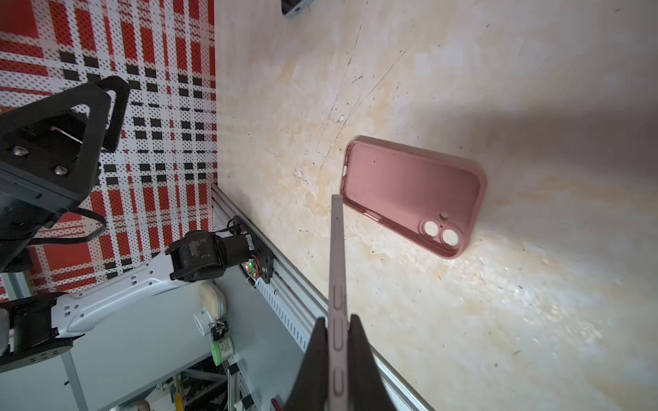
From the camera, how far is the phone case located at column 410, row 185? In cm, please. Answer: 22.6 cm.
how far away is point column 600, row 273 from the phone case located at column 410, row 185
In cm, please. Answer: 13.5 cm.
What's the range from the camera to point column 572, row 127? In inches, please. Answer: 5.5 in.
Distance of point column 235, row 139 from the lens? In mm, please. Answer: 550 mm.
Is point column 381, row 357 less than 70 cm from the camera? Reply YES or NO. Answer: YES.
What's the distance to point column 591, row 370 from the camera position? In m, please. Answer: 0.147 m.
